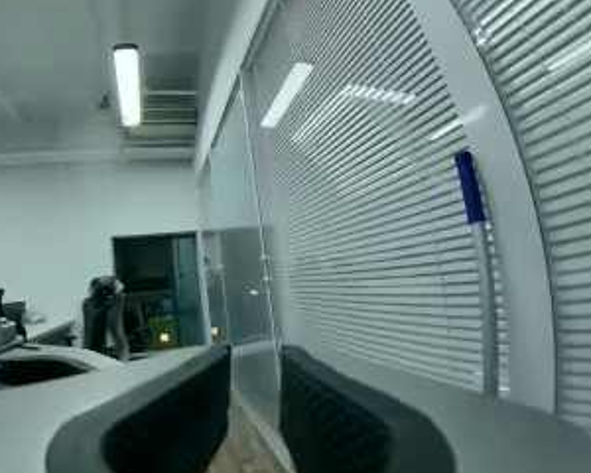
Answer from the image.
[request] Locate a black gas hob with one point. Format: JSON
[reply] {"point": null}
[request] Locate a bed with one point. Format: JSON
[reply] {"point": null}
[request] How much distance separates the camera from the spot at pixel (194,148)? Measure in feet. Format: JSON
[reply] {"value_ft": 13.4}
